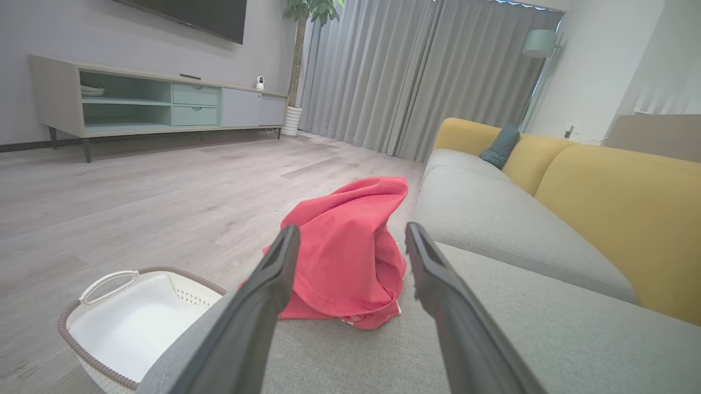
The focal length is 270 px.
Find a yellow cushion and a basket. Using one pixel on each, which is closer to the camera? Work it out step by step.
Yellow cushion: pixel (621, 193), depth ≈ 86.7 cm
Basket: pixel (120, 327), depth ≈ 51.4 cm
Compare the depths: 51.4 < 86.7
Closer to the camera: basket
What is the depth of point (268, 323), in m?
0.072
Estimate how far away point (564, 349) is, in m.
0.314
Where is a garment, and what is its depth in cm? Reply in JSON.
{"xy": [351, 264], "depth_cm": 26.6}
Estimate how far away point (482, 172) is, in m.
1.680
